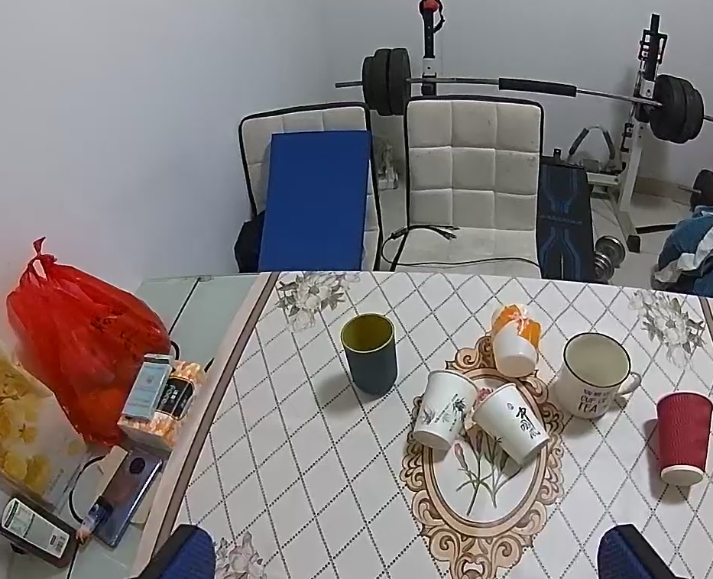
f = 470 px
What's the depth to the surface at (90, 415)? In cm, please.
63.9cm

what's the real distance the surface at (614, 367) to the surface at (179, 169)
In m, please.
1.042m

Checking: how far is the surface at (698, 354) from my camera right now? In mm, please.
630mm

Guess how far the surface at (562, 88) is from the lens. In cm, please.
177.1cm

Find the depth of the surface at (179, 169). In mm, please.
1101mm

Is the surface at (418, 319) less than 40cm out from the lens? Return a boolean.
false

